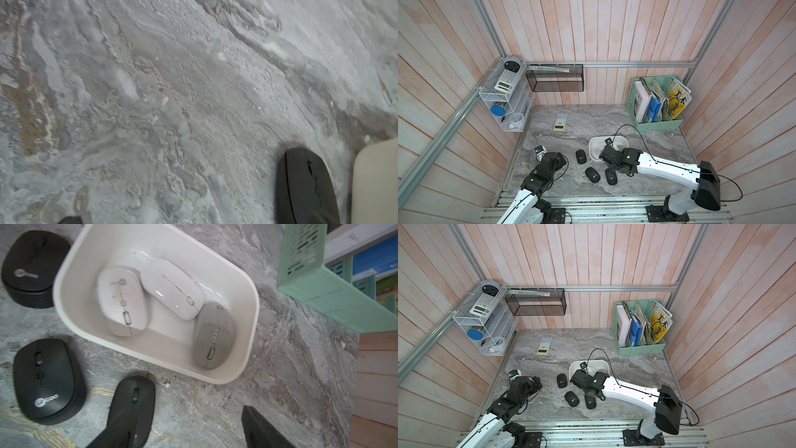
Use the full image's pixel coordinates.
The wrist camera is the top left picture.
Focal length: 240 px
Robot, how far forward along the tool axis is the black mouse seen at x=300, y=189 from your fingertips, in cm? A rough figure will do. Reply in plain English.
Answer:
Projected onto the approach axis, the distance from the fingertips to the black mouse seen at x=300, y=189 comes to 10 cm.
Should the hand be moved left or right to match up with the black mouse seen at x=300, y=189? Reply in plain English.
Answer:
To line up with the black mouse seen at x=300, y=189, the gripper must shift right.
